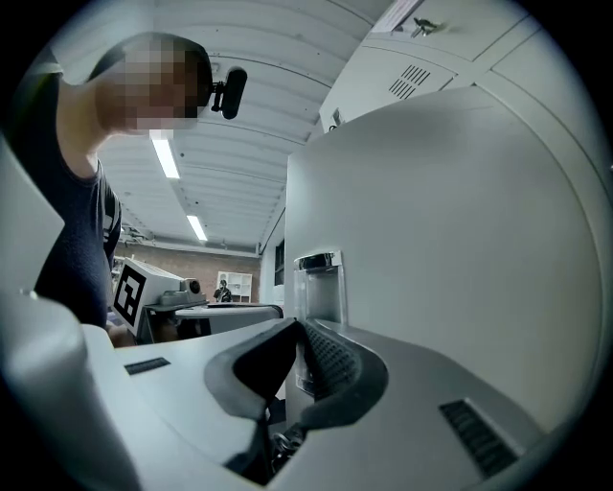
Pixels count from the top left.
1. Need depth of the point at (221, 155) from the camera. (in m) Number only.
1.581
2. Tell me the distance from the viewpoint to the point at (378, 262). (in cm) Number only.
9.0
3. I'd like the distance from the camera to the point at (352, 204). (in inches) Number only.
4.2
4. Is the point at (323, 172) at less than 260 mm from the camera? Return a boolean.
true
